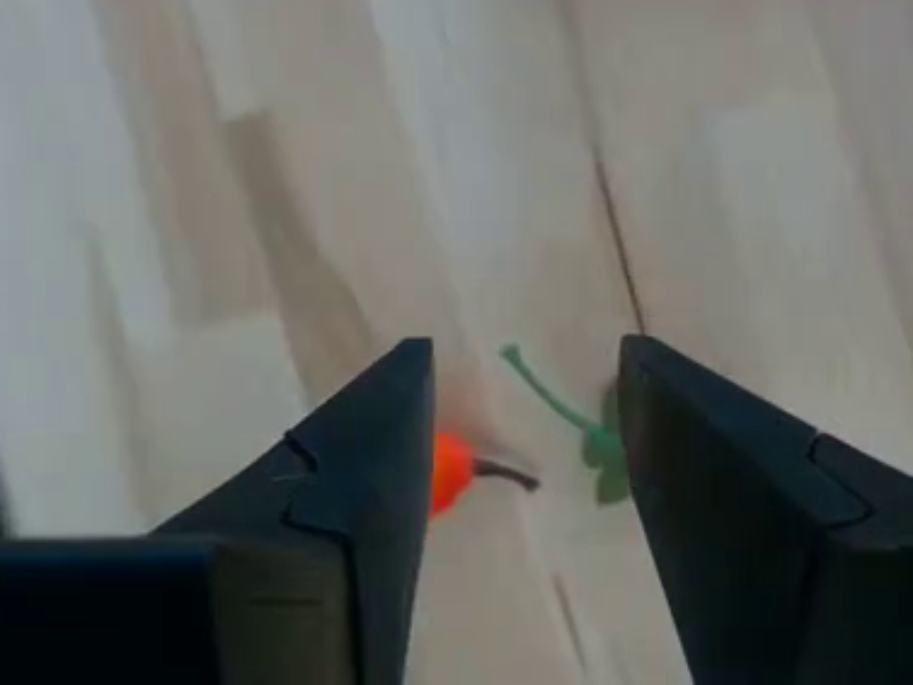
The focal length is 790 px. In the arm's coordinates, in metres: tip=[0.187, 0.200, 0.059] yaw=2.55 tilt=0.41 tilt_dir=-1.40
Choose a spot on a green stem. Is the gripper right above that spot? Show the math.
Green stem: at (553, 403)
Where the gripper would land: (602, 310)
Error right in the picture ≈ -0.011 m
Error up in the picture ≈ -0.022 m
Picture right, in the arm's axes = (cos(yaw), sin(yaw)) = (cos(2.55), sin(2.55)) = (-0.830, 0.558)
Picture up, in the arm's axes = (-sin(yaw), cos(yaw)) = (-0.558, -0.830)
Move = error right × picture right + error up × picture up = -0.011 × (-0.830, 0.558) + (-0.022) × (-0.558, -0.830) = (0.021, 0.012) m
Goal = tip + move = (0.187, 0.200) + (0.021, 0.012) = (0.208, 0.212) m
Length of the move = √(0.021² + 0.012²) = 0.024 m
Lined up (within 0.02 m)? 0.024 ≥ 0.02, so no
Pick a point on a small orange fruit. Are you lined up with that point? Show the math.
Small orange fruit: at (461, 468)
Where the gripper would land: (602, 310)
Error right in the picture ≈ -0.029 m
Error up in the picture ≈ -0.035 m
Picture right, in the arm's axes = (cos(yaw), sin(yaw)) = (cos(2.55), sin(2.55)) = (-0.830, 0.558)
Picture up, in the arm's axes = (-sin(yaw), cos(yaw)) = (-0.558, -0.830)
Move = error right × picture right + error up × picture up = -0.029 × (-0.830, 0.558) + (-0.035) × (-0.558, -0.830) = (0.044, 0.013) m
Goal = tip + move = (0.187, 0.200) + (0.044, 0.013) = (0.231, 0.213) m
Length of the move = √(0.044² + 0.013²) = 0.046 m
Lined up (within 0.02 m)? 0.046 ≥ 0.02, so no
